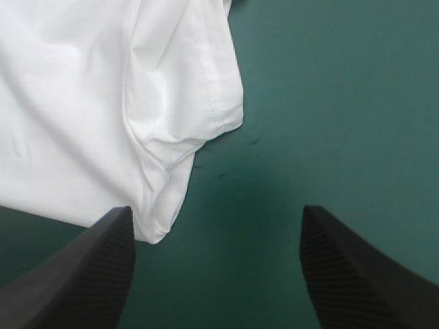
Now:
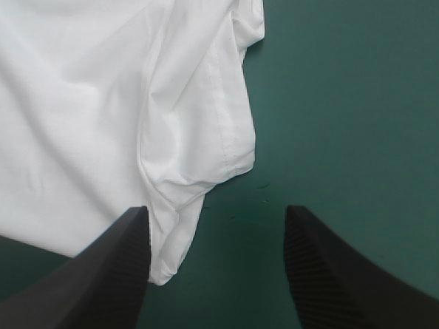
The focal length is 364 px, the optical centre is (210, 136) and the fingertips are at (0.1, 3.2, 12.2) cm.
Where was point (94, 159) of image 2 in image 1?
[79, 121]
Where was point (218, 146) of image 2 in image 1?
[205, 102]
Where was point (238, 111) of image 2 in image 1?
[224, 63]
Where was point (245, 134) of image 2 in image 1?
[233, 88]
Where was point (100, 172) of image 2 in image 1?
[87, 134]
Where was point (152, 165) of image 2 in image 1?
[139, 124]
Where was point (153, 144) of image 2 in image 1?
[138, 102]
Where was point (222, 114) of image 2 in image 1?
[208, 68]
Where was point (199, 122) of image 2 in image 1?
[185, 77]
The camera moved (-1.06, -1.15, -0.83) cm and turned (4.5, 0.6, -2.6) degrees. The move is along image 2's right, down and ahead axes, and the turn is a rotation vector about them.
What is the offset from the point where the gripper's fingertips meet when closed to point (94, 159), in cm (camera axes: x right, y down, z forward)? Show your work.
In image 1: (79, 121)
Lens distortion: small
With the camera's turn undone = (79, 121) rotated by (-4.5, -0.6, 2.6) degrees = (75, 144)
Parallax in x = 75 - 94 = -19 px
Pixels from centre = 75 - 210 = -135 px
Depth = (focal length * move right - pixels from centre * move ahead) / parallax = (364 * (-1.06) - (-135) * (-0.83)) / (-19) = (-385.84 - 112.05) / (-19) = -497.89 / (-19) = 26.2 cm
Right of the camera = (x - centre x) * depth / focal length = (94 - 210) * 26.2 / 364 = -8.3 cm
Down from the camera = (y - centre y) * depth / focal length = (159 - 136) * 26.2 / 364 = 1.7 cm
From the fingertips = (right, down, depth) - fingertips = (-8.3, 1.7, 26.2) - (0.1, 3.2, 12.2) = (-8.4, -1.5, 14.0) cm
Between the fingers? no
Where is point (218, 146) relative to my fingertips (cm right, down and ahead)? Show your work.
In image 1: (205, 102)
Lens distortion: small
With the camera's turn undone = (205, 102) rotated by (-4.5, -0.6, 2.6) degrees = (202, 130)
Parallax in x = 202 - 218 = -16 px
Pixels from centre = 202 - 210 = -8 px
Depth = (focal length * move right - pixels from centre * move ahead) / parallax = (364 * (-1.06) - (-8) * (-0.83)) / (-16) = (-385.84 - 6.64) / (-16) = -392.48 / (-16) = 24.5 cm
Right of the camera = (x - centre x) * depth / focal length = (218 - 210) * 24.5 / 364 = 0.5 cm
Down from the camera = (y - centre y) * depth / focal length = (146 - 136) * 24.5 / 364 = 0.7 cm
From the fingertips = (right, down, depth) - fingertips = (0.5, 0.7, 24.5) - (0.1, 3.2, 12.2) = (0.4, -2.5, 12.3) cm
Between the fingers? no
